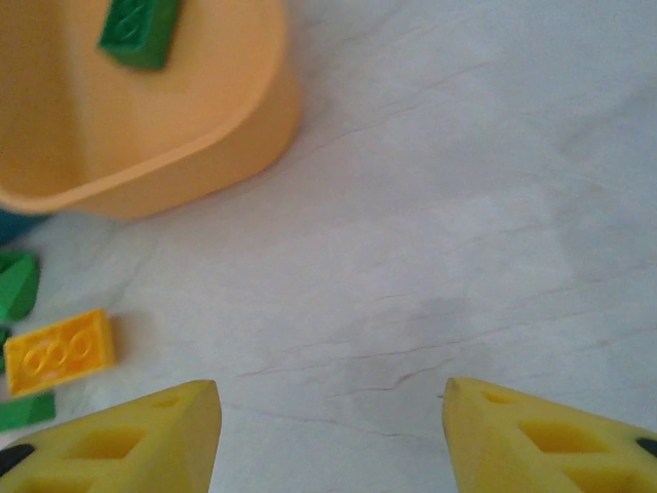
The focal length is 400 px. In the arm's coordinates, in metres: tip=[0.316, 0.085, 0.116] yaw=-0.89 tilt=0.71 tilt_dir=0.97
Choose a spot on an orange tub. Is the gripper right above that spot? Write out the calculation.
Orange tub: pixel (174, 164)
Where the gripper would land: (381, 366)
Gap right in the picture ≈ -0.074 m
Gap up in the picture ≈ 0.083 m
Picture right, in the arm's axes = (cos(yaw), sin(yaw)) = (cos(-0.89), sin(-0.89)) = (0.629, -0.777)
Picture up, in the arm's axes = (-sin(yaw), cos(yaw)) = (0.777, 0.629)
Move = gap right × picture right + gap up × picture up = -0.074 × (0.629, -0.777) + 0.083 × (0.777, 0.629) = (0.018, 0.110) m
Target = tip + move = (0.316, 0.085) + (0.018, 0.110) = (0.334, 0.195) m
Length of the move = √(0.018² + 0.110²) = 0.111 m
Lined up (within 0.02 m)? 0.111 ≥ 0.02, so no
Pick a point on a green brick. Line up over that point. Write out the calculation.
Green brick: pixel (139, 31)
Where the gripper would land: (381, 366)
Gap right in the picture ≈ -0.129 m
Gap up in the picture ≈ 0.188 m
Picture right, in the arm's axes = (cos(yaw), sin(yaw)) = (cos(-0.89), sin(-0.89)) = (0.629, -0.777)
Picture up, in the arm's axes = (-sin(yaw), cos(yaw)) = (0.777, 0.629)
Move = gap right × picture right + gap up × picture up = -0.129 × (0.629, -0.777) + 0.188 × (0.777, 0.629) = (0.065, 0.218) m
Target = tip + move = (0.316, 0.085) + (0.065, 0.218) = (0.381, 0.303) m
Length of the move = √(0.065² + 0.218²) = 0.227 m
Lined up already (within 0.02 m)? 0.227 ≥ 0.02, so no
